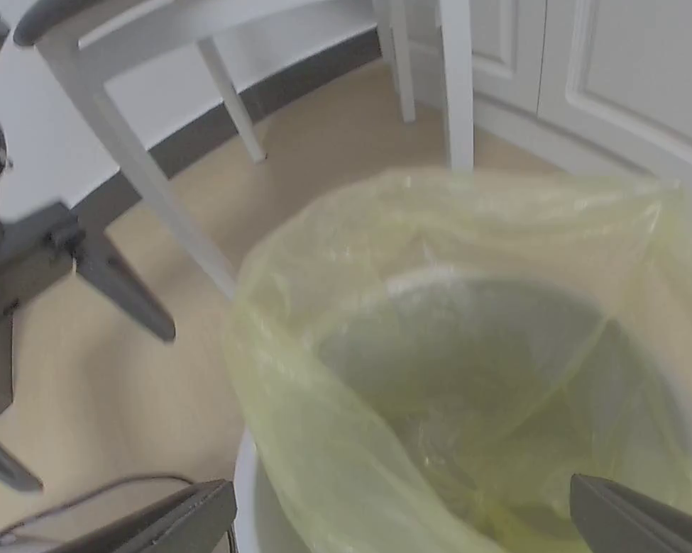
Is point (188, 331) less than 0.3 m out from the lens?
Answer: no
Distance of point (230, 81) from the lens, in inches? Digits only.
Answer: 25.5
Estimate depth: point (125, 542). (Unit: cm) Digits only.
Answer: 5.3
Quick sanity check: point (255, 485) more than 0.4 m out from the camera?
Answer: no
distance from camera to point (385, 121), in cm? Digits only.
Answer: 75.9
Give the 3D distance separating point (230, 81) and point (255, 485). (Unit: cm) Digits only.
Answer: 69.6
